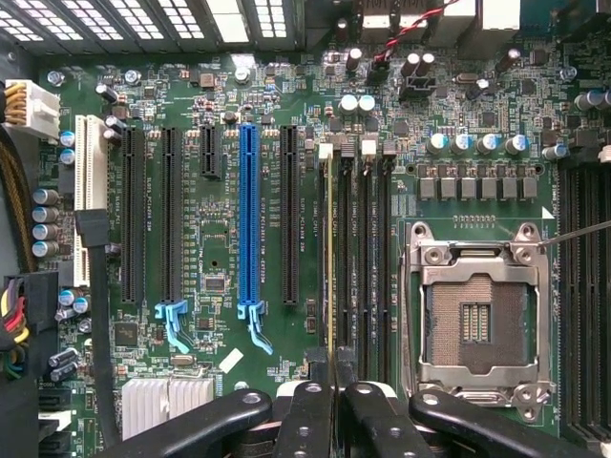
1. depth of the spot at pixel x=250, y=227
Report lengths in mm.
~192 mm
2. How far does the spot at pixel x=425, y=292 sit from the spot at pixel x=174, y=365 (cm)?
~13.7 cm
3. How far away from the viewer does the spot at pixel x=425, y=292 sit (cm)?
~19.3 cm
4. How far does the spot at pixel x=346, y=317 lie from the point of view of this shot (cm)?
~19.3 cm
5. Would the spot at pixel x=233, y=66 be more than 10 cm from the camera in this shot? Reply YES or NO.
YES
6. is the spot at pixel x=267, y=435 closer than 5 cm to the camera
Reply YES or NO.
NO
